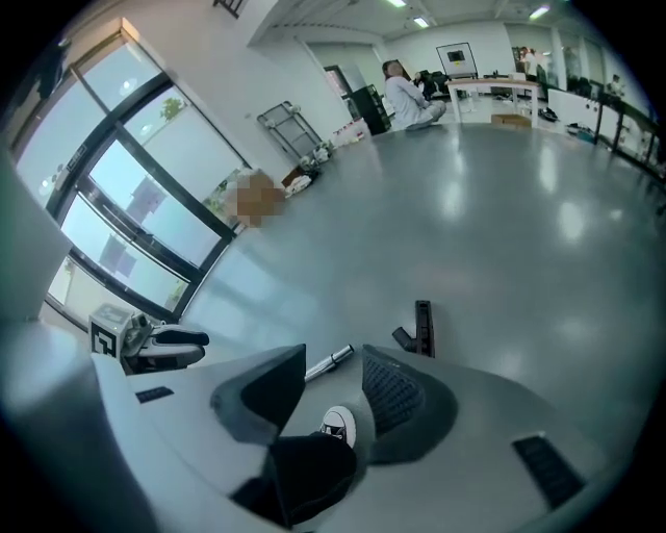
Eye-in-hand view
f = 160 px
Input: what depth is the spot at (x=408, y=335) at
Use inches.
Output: approximately 15.9 in
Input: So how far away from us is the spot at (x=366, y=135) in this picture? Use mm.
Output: approximately 2679 mm
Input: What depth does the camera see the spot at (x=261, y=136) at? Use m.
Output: approximately 1.690 m
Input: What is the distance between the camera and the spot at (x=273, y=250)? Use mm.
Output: approximately 1185 mm
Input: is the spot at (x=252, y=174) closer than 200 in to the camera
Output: yes
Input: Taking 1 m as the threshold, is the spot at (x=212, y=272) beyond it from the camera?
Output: yes
